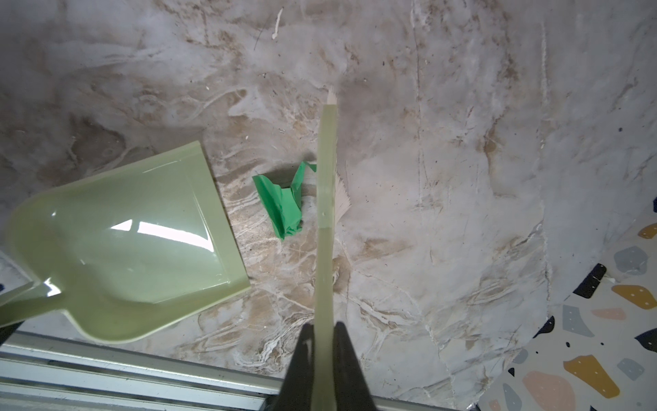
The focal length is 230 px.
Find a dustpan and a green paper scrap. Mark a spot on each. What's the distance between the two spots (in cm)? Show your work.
Dustpan: at (121, 244), depth ~ 18.3 cm
Green paper scrap: at (281, 200), depth ~ 20.2 cm
Offset in the image plane ~ 12.8 cm
Depth offset = 20.2 - 18.3 = 1.9 cm
Distance = sqrt(offset in the image plane**2 + depth offset**2) = sqrt(12.8**2 + 1.9**2) = 12.9 cm
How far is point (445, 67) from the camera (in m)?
0.193
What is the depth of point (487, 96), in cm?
20.9
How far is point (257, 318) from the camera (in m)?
0.244
